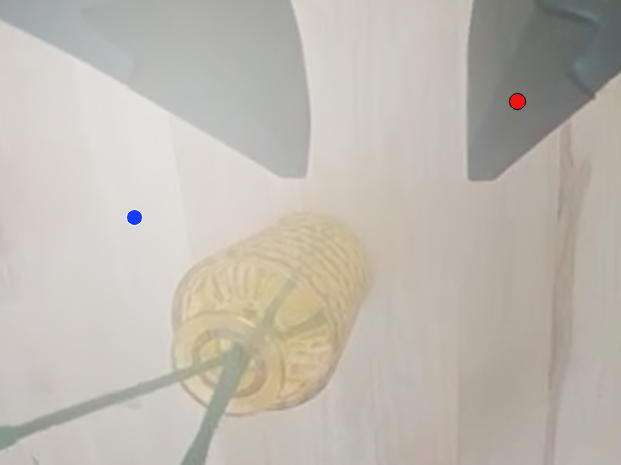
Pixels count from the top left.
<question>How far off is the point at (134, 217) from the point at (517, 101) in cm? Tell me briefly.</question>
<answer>The point at (517, 101) and the point at (134, 217) sit about 33.6cm from each other.</answer>
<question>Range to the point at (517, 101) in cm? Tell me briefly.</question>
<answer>The depth of the point at (517, 101) is 7.4cm.</answer>
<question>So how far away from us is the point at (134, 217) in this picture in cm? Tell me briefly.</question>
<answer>From the viewpoint of this photo, the point at (134, 217) is 39.2cm away.</answer>
